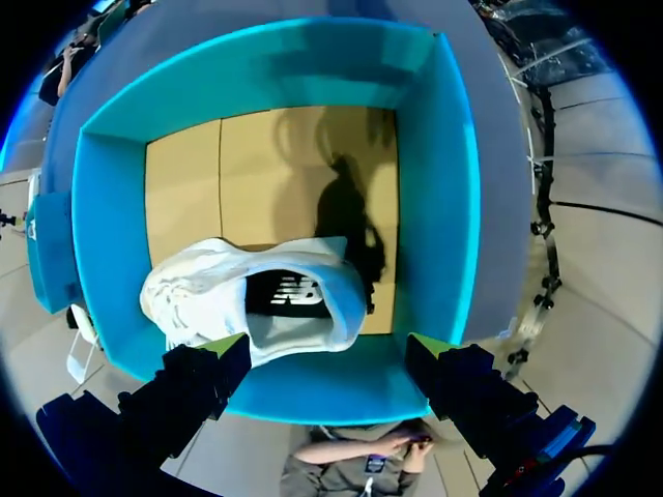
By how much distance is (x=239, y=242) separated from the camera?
24.7 centimetres

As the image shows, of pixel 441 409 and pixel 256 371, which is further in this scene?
pixel 256 371

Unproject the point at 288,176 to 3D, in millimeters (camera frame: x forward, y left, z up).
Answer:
(231, 46, 86)

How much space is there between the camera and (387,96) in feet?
0.600

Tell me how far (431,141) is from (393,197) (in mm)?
98

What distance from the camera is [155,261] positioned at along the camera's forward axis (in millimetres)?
254

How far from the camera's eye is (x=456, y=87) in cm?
8.7

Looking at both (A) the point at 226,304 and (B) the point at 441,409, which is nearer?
(B) the point at 441,409

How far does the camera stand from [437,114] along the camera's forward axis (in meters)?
0.119

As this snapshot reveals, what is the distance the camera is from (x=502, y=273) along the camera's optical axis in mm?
254

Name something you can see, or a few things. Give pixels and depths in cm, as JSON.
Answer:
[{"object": "shoe", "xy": [254, 300], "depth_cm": 21.9}]

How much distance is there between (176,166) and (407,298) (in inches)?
13.11

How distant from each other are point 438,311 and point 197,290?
0.596 ft

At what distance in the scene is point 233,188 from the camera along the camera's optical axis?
0.768 ft

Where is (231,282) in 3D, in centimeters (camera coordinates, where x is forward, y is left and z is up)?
(14.8, 7.1, -2.1)

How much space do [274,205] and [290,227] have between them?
0.103ft

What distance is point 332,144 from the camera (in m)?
0.223

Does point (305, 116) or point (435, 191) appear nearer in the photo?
point (435, 191)
